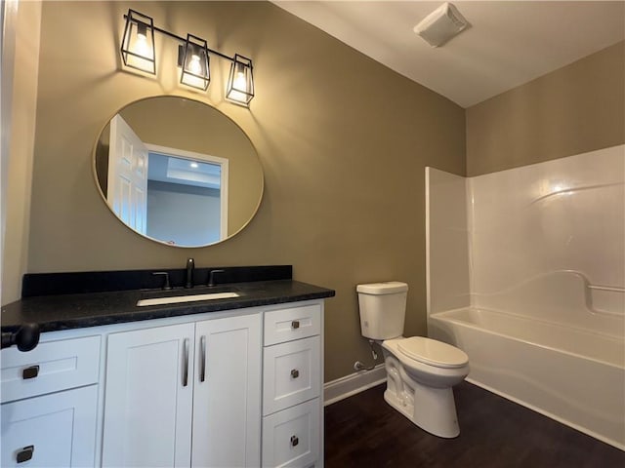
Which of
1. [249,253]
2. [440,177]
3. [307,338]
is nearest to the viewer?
[307,338]

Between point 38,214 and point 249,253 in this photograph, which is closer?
point 38,214

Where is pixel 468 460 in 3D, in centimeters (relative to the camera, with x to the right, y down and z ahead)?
(82, 119, 138)

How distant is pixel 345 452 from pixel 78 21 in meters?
2.53

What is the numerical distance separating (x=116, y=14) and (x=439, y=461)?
2807mm

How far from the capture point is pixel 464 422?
168 centimetres

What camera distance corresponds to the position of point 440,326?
94.6 inches

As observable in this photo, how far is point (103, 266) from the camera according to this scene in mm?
1235

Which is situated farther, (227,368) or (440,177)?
(440,177)

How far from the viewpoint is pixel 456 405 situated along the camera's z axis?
1.87 meters

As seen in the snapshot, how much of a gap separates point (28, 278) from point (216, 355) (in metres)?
0.85

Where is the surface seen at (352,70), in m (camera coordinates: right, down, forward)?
(0.32, -1.32, 2.12)

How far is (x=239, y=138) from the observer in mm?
1596

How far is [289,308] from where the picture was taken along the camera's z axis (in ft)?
3.93

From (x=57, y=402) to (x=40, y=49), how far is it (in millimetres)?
1431

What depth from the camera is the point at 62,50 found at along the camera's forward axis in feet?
3.91

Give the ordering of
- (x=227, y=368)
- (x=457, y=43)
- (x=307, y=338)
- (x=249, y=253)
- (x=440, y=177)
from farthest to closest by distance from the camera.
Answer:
1. (x=440, y=177)
2. (x=457, y=43)
3. (x=249, y=253)
4. (x=307, y=338)
5. (x=227, y=368)

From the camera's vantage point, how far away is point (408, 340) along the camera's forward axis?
184cm

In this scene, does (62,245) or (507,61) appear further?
(507,61)

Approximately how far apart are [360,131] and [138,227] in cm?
171

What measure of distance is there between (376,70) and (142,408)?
266cm

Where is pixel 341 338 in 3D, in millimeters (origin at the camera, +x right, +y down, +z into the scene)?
(214, 781, 1957)

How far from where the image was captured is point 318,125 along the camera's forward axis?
6.32 ft
